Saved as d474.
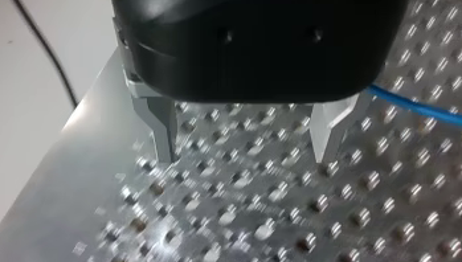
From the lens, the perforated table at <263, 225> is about 19.9 centimetres away.
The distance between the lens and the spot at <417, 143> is 21.3 centimetres.
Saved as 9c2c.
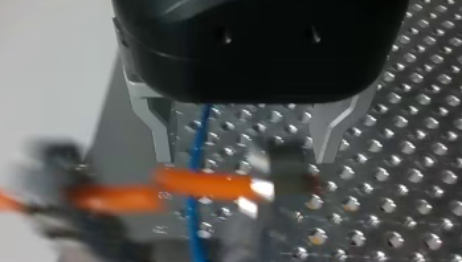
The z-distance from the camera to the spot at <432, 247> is 21.5 centimetres.
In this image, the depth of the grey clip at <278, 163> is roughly 24.0 centimetres.
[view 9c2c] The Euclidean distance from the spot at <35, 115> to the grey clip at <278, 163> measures 16.9 centimetres.
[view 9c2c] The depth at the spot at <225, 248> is 20.7 centimetres.
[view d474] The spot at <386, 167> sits 20.8 centimetres from the camera.
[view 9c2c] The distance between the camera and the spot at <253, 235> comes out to 21.2 centimetres.
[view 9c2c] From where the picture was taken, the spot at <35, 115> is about 27.3 centimetres away.
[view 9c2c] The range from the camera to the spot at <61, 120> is 27.1 centimetres.
